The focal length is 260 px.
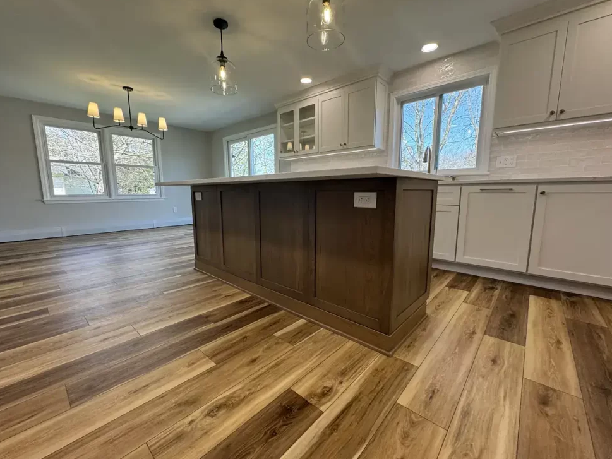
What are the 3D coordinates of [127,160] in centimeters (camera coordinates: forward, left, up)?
(529, 371, 144)

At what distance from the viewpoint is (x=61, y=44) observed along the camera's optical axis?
2.57 metres

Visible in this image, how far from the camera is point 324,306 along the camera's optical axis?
1537 mm

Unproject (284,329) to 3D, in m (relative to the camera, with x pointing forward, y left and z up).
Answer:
(1.52, 0.13, -0.59)

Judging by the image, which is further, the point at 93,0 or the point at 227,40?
the point at 227,40

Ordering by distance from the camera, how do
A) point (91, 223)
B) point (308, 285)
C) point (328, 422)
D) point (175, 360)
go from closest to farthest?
point (328, 422), point (175, 360), point (308, 285), point (91, 223)

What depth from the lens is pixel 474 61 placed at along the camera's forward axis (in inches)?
108

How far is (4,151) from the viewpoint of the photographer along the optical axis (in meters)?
4.01

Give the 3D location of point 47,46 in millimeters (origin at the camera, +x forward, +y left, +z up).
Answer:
(2602, 2662, 1885)

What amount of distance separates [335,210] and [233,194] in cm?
102

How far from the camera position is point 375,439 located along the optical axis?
85 cm

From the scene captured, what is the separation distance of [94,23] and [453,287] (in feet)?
12.8

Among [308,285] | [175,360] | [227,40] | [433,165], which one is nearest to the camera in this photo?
[175,360]

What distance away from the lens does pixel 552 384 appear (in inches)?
43.7

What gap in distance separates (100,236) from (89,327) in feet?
13.2

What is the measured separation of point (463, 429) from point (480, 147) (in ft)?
9.08

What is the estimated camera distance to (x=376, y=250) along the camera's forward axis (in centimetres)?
128

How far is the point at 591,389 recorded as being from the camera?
3.54 ft

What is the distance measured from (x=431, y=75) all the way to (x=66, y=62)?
4.23 meters

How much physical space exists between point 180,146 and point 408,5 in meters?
5.44

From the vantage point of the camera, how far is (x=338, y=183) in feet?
4.48

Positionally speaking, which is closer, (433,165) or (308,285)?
(308,285)

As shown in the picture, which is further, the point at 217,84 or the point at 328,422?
the point at 217,84
